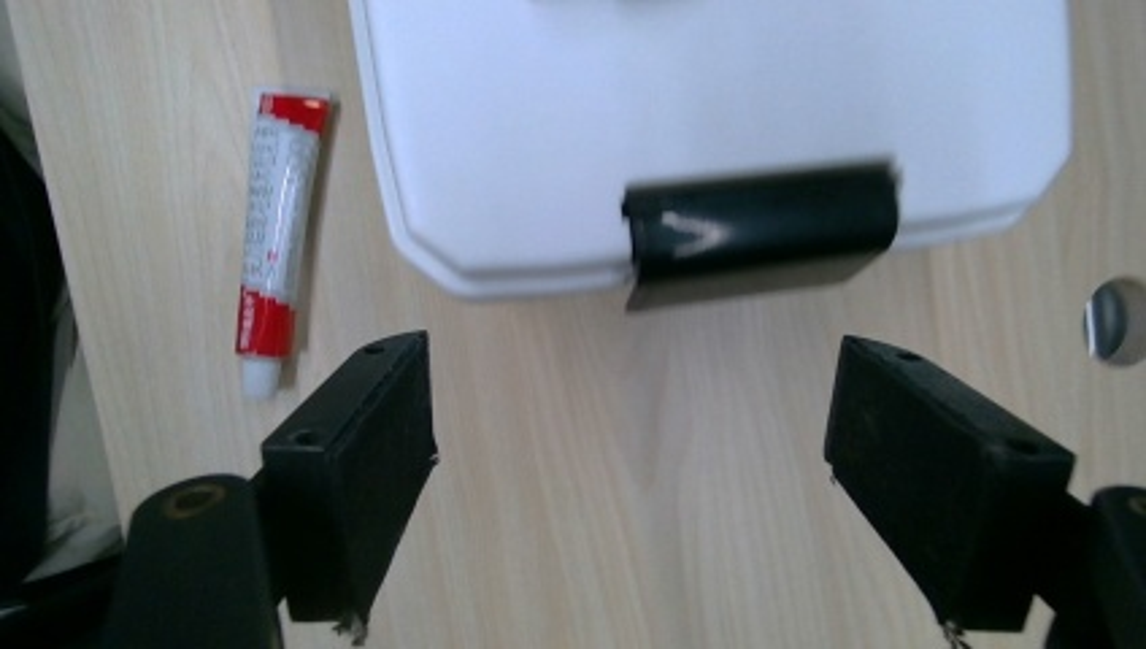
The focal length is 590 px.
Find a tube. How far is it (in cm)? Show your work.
Position in the image: (277, 236)
Edges: (247, 392), (296, 96)
Span in the image = √((296 - 247)² + (392 - 96)²) = 300 px
Physical span ≈ 12.9 cm
Depth = focal length × physical span / span in the image = 590 × 12.9 / 300 = 25.4 cm
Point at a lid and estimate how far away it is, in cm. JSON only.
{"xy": [704, 109], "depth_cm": 13.8}
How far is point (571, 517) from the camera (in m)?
0.285
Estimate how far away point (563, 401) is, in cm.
28.2
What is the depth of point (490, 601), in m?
0.282
